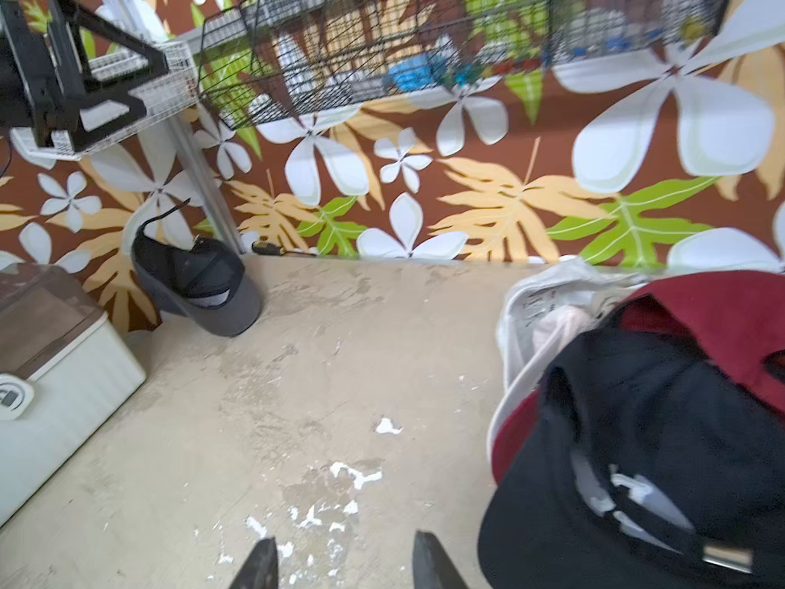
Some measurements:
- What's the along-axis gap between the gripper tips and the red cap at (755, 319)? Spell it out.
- Eighteen centimetres
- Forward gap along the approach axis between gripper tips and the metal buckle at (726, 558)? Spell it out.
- Nine centimetres
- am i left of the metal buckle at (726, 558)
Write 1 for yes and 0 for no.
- 1
